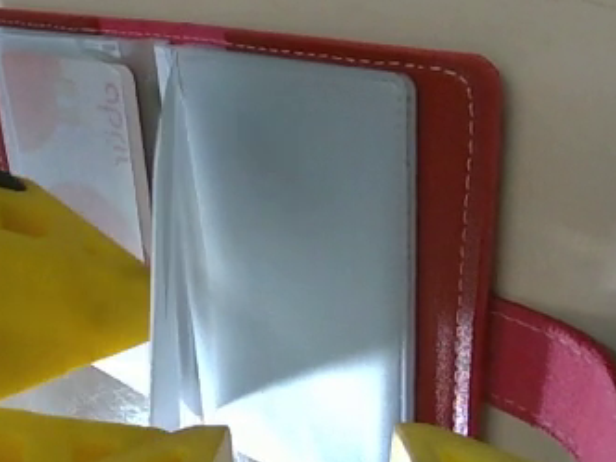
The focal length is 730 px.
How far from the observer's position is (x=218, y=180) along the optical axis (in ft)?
0.486

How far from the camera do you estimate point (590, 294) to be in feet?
0.368

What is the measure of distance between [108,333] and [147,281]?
0.013 meters

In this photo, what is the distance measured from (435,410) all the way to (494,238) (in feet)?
0.117

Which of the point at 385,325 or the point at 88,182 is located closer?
the point at 385,325

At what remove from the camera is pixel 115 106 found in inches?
6.37

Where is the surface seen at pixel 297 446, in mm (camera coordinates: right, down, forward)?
(-2, 48, 165)

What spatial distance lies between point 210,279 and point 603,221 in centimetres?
8.4

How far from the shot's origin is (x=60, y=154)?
0.609ft

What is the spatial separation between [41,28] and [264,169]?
0.268 ft

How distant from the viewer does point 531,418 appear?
0.406ft

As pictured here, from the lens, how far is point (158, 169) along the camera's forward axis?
0.156 metres

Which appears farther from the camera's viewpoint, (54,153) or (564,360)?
(54,153)

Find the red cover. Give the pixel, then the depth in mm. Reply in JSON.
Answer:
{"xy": [464, 238], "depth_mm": 118}

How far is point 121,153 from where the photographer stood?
167 mm

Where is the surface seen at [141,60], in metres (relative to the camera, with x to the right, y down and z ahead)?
(-0.035, -0.036, 0.154)

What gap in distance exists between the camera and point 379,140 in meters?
0.118

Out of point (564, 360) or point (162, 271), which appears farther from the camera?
point (162, 271)
